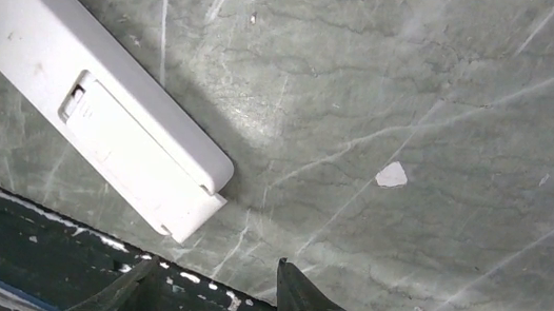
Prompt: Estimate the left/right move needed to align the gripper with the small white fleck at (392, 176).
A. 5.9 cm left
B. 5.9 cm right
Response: B

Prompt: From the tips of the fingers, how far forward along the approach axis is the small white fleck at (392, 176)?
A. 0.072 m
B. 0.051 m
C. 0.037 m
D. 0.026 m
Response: D

